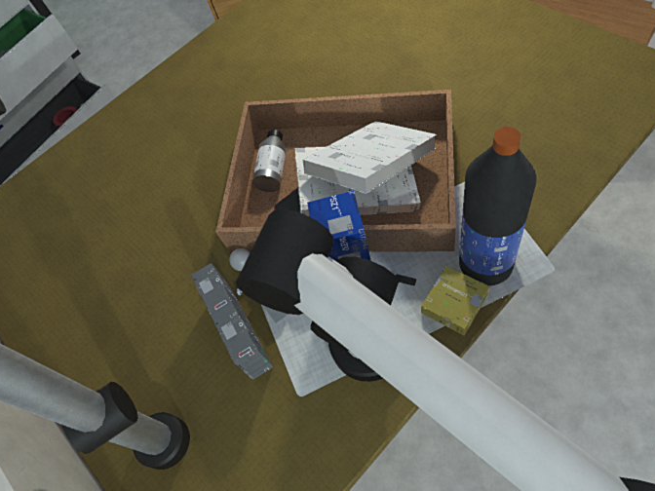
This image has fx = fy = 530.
Compared with the box seen at (231, 322), is the bottle seen at (270, 163) closer to the camera? True or false?
false
The point at (429, 87) or the point at (49, 375): which one is nearer the camera?
point at (49, 375)
depth from camera for the point at (287, 130)
(in inches)
42.9
